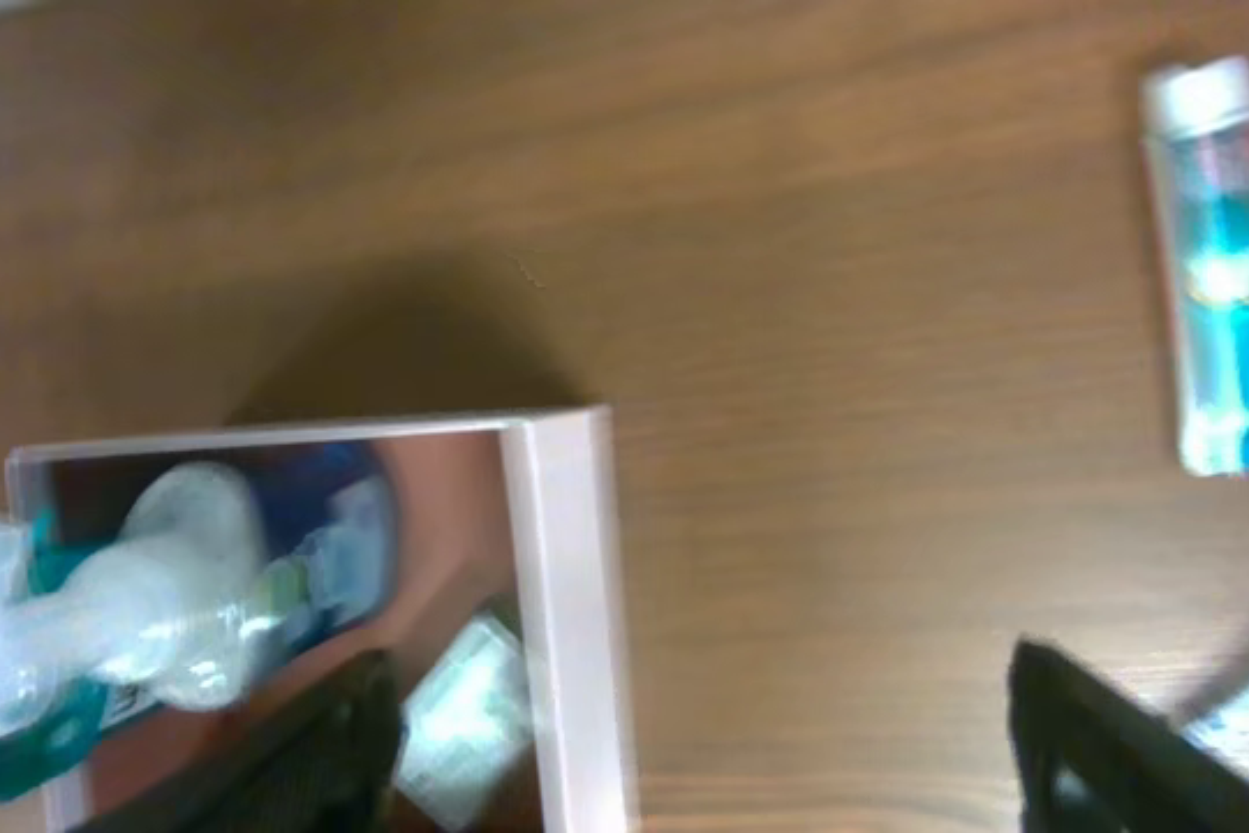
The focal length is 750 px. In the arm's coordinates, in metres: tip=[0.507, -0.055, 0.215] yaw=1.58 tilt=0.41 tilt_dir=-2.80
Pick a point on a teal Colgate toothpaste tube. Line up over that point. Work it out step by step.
Teal Colgate toothpaste tube: pixel (1245, 429)
Where the gripper would land: (764, 477)
Offset right in the image ≈ 0.178 m
Offset up in the image ≈ 0.023 m
Image right, in the arm's axes = (cos(yaw), sin(yaw)) = (cos(1.58), sin(1.58)) = (-0.009, 1.000)
Image up, in the arm's axes = (-sin(yaw), cos(yaw)) = (-1.000, -0.009)
Move = offset right · image right + offset up · image up = 0.178 · (-0.009, 1.000) + 0.023 · (-1.000, -0.009) = (-0.025, 0.178) m
New position = tip + move = (0.507, -0.055) + (-0.025, 0.178) = (0.482, 0.123) m
Distance to move = √((-0.025)² + 0.178²) = 0.180 m
Already lined up (within 0.02 m)? 0.180 ≥ 0.02, so no
